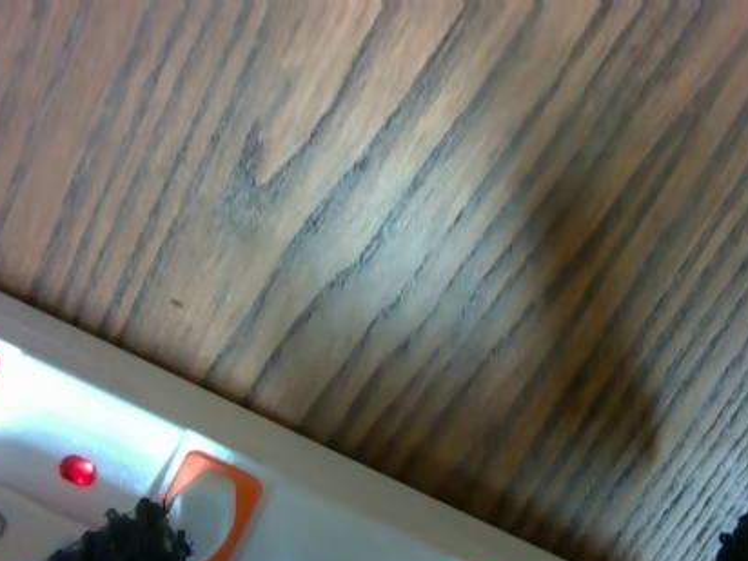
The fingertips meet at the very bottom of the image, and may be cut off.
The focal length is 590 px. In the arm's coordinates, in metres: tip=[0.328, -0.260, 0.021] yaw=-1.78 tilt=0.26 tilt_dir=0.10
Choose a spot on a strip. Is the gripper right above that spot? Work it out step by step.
Strip: at (307, 547)
Going straight down, the gripper lands at: (474, 466)
Gap right in the image ≈ -0.028 m
Gap up in the image ≈ -0.007 m
Image right, in the arm's axes = (cos(yaw), sin(yaw)) = (cos(-1.78), sin(-1.78)) = (-0.208, -0.978)
Image up, in the arm's axes = (-sin(yaw), cos(yaw)) = (0.978, -0.208)
Move = gap right * image right + gap up * image up = -0.028 * (-0.208, -0.978) + (-0.007) * (0.978, -0.208) = (-0.001, 0.029) m
Goal = tip + move = (0.328, -0.260) + (-0.001, 0.029) = (0.327, -0.231) m
Length of the move = sqrt((-0.001)^2 + 0.029^2) = 0.029 m
Lined up (within 0.02 m)? 0.029 >= 0.02, so no
